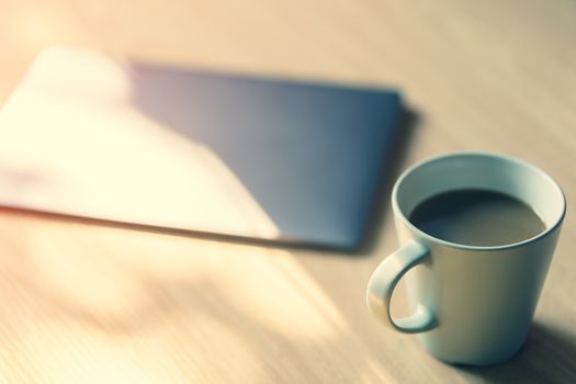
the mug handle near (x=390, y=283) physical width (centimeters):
3.3
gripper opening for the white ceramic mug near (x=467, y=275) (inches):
3.0
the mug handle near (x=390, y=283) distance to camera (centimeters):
68.4
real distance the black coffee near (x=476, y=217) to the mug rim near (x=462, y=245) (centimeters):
4.4
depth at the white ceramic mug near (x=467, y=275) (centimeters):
69.1
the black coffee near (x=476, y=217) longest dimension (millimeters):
72
